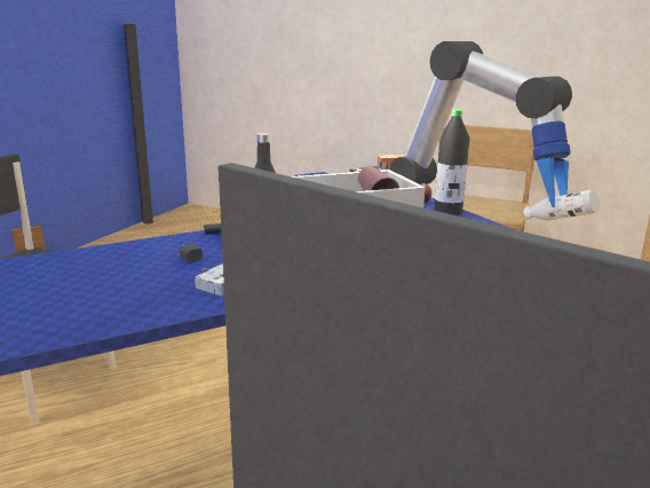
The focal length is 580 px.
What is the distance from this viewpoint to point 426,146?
1539mm

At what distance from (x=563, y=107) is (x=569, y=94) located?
3.1 centimetres

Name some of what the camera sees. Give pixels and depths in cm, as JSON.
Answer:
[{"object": "bottle", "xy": [564, 206], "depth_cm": 131.3}]

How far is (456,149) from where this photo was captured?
169.3 centimetres

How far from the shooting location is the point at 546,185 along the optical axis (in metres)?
1.331

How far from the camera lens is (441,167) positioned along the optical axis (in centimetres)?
173.4

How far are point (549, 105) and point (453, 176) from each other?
0.441m

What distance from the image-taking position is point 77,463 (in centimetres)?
185.7

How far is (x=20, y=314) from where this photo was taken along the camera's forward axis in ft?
3.657

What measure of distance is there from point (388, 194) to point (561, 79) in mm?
489

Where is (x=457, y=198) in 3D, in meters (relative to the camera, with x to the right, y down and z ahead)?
(0.399, -0.137, 1.747)

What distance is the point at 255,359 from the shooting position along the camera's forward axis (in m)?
0.473

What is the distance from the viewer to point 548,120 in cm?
133.2

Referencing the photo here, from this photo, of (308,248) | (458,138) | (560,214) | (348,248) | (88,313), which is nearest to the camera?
(348,248)

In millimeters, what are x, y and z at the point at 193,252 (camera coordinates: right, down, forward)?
(-311, 20, 1371)

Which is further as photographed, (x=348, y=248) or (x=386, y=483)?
(x=386, y=483)

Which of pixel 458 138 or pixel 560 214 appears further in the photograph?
pixel 458 138

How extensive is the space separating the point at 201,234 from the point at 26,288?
0.471 meters
